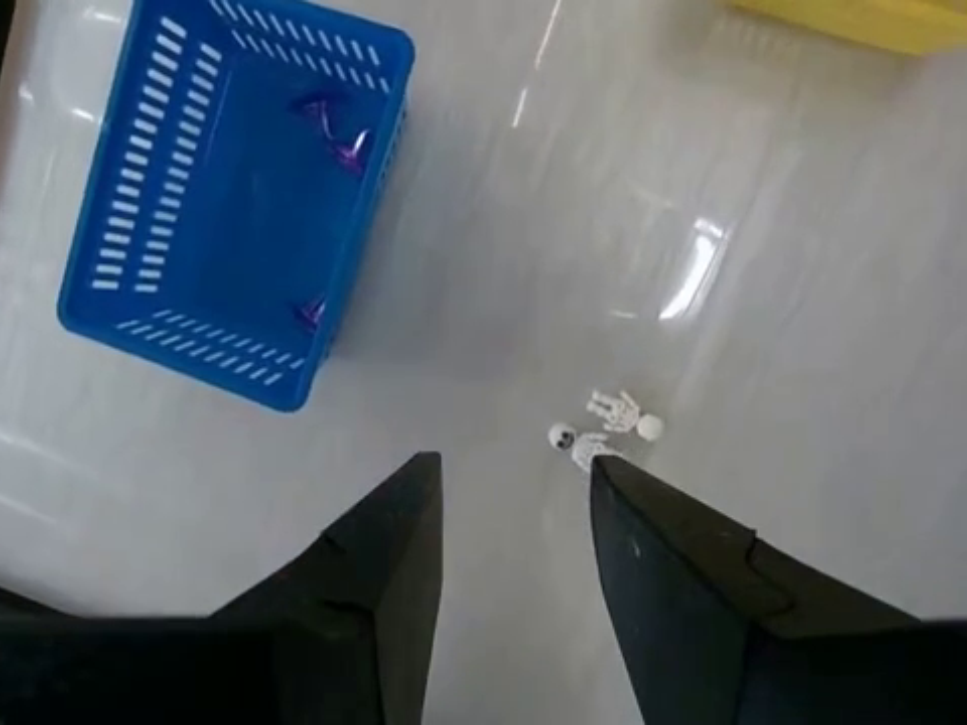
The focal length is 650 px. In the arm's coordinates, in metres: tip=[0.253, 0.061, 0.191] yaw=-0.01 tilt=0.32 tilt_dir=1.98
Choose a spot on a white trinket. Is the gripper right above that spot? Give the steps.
White trinket: pixel (617, 421)
Spot straight below the gripper: (539, 385)
Gap right in the image ≈ 0.035 m
Gap up in the image ≈ -0.017 m
Image right, in the arm's axes = (cos(yaw), sin(yaw)) = (cos(-0.01), sin(-0.01)) = (1.000, -0.010)
Image up, in the arm's axes = (-sin(yaw), cos(yaw)) = (0.010, 1.000)
Move = gap right × image right + gap up × image up = 0.035 × (1.000, -0.010) + (-0.017) × (0.010, 1.000) = (0.035, -0.017) m
New position = tip + move = (0.253, 0.061) + (0.035, -0.017) = (0.288, 0.044) m
Length of the move = √(0.035² + (-0.017)²) = 0.039 m
Lined up (within 0.02 m)? 0.039 ≥ 0.02, so no
